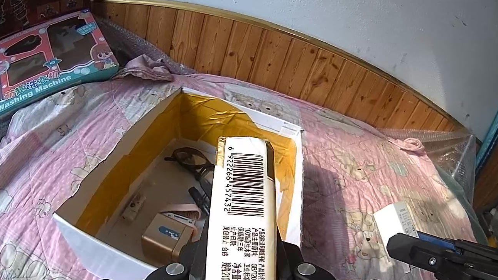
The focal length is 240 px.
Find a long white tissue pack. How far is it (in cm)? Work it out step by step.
Position in the image: (240, 210)
Endpoints: (207, 234), (276, 239)
Apparent size = √((276 − 207)² + (239 − 234)²) = 69 px
Actual size ≈ 2.4 cm
Distance = focal length × actual size / apparent size = 240 × 2.4 / 69 = 8.3 cm
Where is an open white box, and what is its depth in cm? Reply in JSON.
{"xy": [105, 252], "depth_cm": 16.7}
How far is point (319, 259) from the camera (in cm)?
34.5
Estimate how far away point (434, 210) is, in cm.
54.7
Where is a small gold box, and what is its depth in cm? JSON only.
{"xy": [167, 238], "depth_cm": 26.0}
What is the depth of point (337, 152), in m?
0.613
